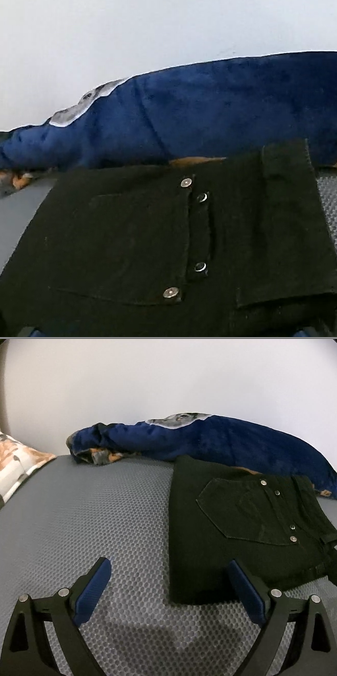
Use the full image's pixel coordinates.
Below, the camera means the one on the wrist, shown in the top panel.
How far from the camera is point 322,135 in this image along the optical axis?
0.950 feet

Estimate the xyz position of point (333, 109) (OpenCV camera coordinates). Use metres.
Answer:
(0.164, -0.067, 0.283)

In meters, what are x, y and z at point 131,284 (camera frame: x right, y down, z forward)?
(-0.028, 0.086, 0.221)

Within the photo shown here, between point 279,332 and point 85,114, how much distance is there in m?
0.32

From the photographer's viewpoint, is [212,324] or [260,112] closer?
[212,324]

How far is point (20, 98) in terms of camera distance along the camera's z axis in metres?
0.61

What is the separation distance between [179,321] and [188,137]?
200 mm

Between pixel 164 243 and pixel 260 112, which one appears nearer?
pixel 164 243

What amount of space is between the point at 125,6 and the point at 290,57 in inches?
12.15

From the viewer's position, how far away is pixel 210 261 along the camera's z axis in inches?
8.75

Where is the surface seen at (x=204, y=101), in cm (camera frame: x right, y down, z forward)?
(3.7, -7.1, 32.4)

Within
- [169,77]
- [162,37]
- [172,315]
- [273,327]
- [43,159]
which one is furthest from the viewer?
[162,37]

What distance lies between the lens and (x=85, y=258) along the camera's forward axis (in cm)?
25.9

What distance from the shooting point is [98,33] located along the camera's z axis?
1.704 ft

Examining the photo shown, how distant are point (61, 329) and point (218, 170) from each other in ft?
0.68

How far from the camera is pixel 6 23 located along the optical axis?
52.9 centimetres

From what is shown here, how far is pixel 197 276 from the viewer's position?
0.21 meters

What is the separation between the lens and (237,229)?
0.24m

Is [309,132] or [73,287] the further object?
[309,132]

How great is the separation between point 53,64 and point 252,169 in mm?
454

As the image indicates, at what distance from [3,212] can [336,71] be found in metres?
0.46

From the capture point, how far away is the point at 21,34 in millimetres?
539

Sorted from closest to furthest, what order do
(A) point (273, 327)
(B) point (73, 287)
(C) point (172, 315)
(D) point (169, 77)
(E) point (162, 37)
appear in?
(A) point (273, 327) → (C) point (172, 315) → (B) point (73, 287) → (D) point (169, 77) → (E) point (162, 37)
